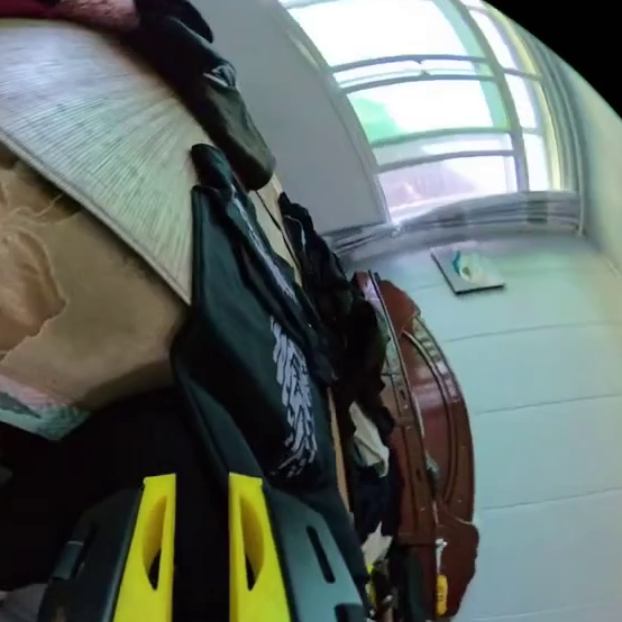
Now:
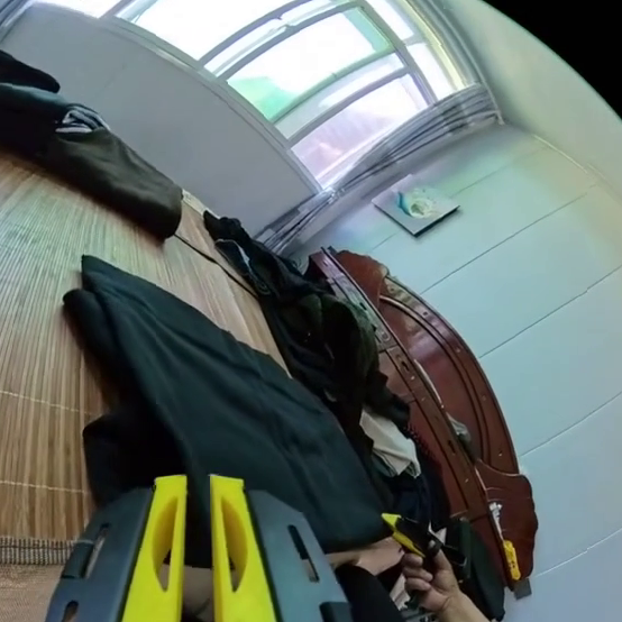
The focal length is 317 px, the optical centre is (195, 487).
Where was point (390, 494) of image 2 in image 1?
[355, 480]
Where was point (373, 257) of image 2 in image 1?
[411, 296]
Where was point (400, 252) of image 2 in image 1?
[437, 300]
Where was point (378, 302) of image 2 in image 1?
[400, 334]
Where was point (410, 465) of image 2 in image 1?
[380, 463]
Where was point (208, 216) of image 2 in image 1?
[284, 196]
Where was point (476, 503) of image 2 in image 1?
[425, 532]
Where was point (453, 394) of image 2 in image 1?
[436, 434]
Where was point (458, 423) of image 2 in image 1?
[432, 460]
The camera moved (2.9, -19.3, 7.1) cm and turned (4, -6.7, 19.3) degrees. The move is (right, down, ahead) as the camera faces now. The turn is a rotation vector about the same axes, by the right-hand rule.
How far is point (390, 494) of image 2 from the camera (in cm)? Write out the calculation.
Match in image 1: (355, 480)
Lens distortion: too large to triangulate
Depth ≈ 87.7 cm
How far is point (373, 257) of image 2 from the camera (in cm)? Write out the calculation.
Match in image 1: (411, 296)
Lens distortion: too large to triangulate
Depth ≈ 181.2 cm
